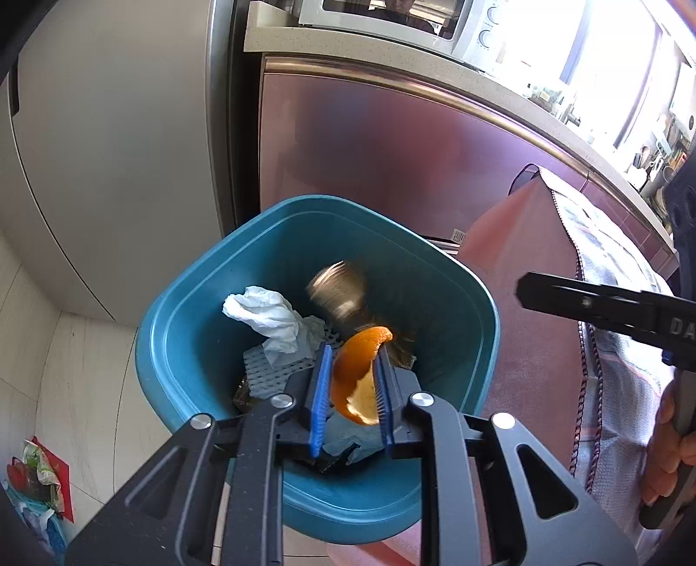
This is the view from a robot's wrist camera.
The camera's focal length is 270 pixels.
Q: Estimate the distance that separates the crumpled white tissue at 265,315 and pixel 292,75. Tell me briefly.
A: approx 34.7 cm
Q: Order pixel 356,107 and the open teal plastic trash bin at 173,330 by distance to the camera: which is closest? Answer in a sentence.
A: The open teal plastic trash bin at 173,330 is nearer.
Q: Using depth, how far is the white perforated sheet at 270,370 from the open teal plastic trash bin at 173,330? Tell me briefly.
A: Best guess: 10.3 cm.
